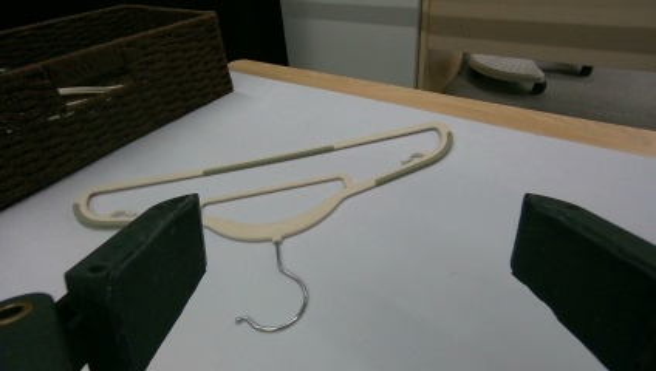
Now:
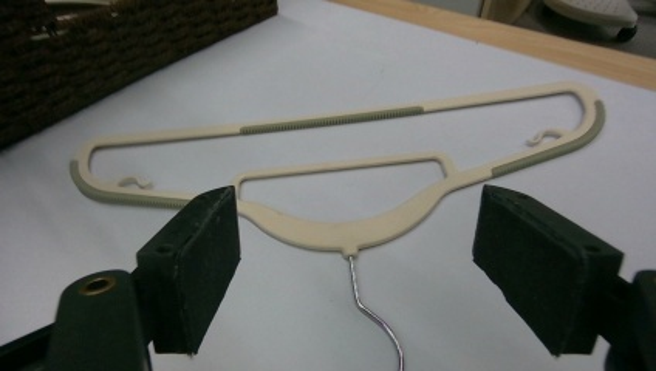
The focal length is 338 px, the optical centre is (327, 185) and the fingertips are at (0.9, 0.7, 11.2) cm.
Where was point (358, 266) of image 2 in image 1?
[282, 248]
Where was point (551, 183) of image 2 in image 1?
[415, 185]
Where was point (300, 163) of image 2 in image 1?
[246, 189]
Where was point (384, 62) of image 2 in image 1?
[310, 119]
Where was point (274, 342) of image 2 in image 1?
[224, 299]
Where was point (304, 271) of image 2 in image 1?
[245, 255]
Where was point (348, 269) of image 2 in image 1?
[275, 250]
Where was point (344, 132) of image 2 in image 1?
[277, 167]
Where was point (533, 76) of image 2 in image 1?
[411, 120]
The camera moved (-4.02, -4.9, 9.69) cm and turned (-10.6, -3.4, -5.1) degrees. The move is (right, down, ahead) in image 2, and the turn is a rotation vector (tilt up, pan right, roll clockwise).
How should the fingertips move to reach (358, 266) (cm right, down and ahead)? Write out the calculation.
Same point in image 1: (282, 248)
Lens distortion: small
Corrected for the turn = (282, 248) rotated by (10.6, 3.4, 5.1) degrees = (300, 181)
Parallax in y = 181 - 266 = -85 px
Pixels from centre = 181 - 185 = -4 px
Depth = (focal length * move down - pixels from centre * move ahead) / parallax = (338 * (-4.9) - (-4) * 9.69) / (-85) = (-1656.2 - (-38.76)) / (-85) = -1617.44 / (-85) = 19.0 cm
Right of the camera = (x - centre x) * depth / focal length = (358 - 327) * 19.0 / 338 = 1.7 cm
Down from the camera = (y - centre y) * depth / focal length = (266 - 185) * 19.0 / 338 = 4.6 cm
Offset = (right, down, depth) - fingertips = (1.7, 4.6, 19.0) - (0.9, 0.7, 11.2) = (0.8, 3.9, 7.8) cm
If I closed now, would that point be between the fingertips? no
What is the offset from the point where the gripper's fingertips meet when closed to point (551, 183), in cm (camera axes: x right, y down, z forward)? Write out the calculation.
Same point in image 1: (415, 185)
Lens distortion: small
Corrected for the turn = (415, 185) rotated by (10.6, 3.4, 5.1) degrees = (441, 130)
Parallax in x = 441 - 551 = -110 px
Pixels from centre = 441 - 327 = 114 px
Depth = (focal length * move right - pixels from centre * move ahead) / parallax = (338 * (-4.02) - 114 * 9.69) / (-110) = (-1358.76 - 1104.66) / (-110) = -2463.42 / (-110) = 22.4 cm
Right of the camera ≈ 15.0 cm
Down from the camera ≈ -0.1 cm
Offset = (right, down, depth) - fingertips = (15.0, -0.1, 22.4) - (0.9, 0.7, 11.2) = (14.1, -0.8, 11.2) cm
If I closed now, would that point be between the fingertips? no
